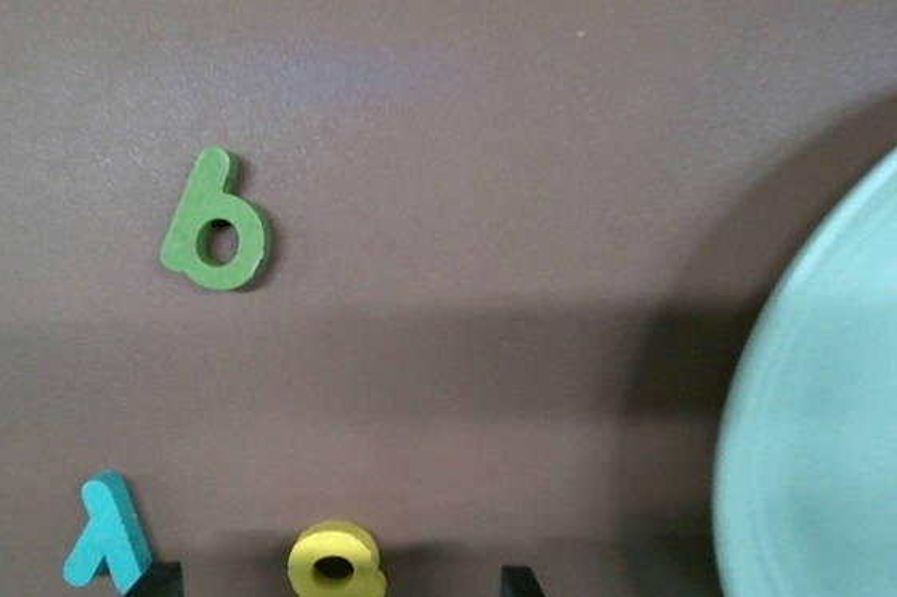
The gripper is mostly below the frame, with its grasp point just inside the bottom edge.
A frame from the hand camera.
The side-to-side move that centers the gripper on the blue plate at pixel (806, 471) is 5 inches to the right.
